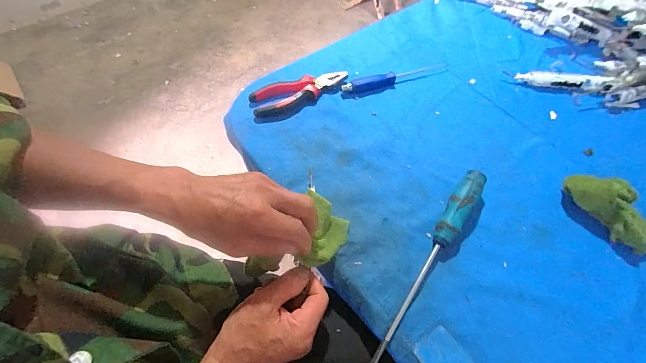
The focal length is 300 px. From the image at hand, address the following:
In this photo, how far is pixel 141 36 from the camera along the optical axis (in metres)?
1.609

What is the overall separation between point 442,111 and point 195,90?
4.121 feet

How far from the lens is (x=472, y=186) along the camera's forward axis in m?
0.366

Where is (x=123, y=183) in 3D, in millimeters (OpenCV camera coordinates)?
(-187, 2, 285)

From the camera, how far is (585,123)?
0.466 meters

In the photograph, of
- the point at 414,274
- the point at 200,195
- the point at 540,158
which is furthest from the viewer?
the point at 540,158

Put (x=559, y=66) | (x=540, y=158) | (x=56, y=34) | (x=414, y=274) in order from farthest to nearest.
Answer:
(x=56, y=34), (x=559, y=66), (x=540, y=158), (x=414, y=274)

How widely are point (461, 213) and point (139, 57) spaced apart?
1.712m

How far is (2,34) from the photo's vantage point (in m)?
1.589

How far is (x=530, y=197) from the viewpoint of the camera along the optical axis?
15.54 inches

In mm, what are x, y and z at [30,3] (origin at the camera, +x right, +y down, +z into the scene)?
(-1514, -920, 1571)

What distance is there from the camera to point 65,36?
5.196ft

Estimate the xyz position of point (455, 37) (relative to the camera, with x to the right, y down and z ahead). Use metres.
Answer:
(0.252, -0.273, 0.576)

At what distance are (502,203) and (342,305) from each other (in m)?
0.239

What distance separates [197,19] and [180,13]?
12.7cm

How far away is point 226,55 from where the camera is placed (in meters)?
1.520

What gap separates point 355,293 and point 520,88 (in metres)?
0.434

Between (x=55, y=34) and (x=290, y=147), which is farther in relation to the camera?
(x=55, y=34)

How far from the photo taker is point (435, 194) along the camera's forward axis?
1.292 feet

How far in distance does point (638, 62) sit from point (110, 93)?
1721mm

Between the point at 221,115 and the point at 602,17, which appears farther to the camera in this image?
the point at 221,115

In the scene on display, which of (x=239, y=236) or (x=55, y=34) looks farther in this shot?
(x=55, y=34)

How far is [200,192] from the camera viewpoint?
289 millimetres
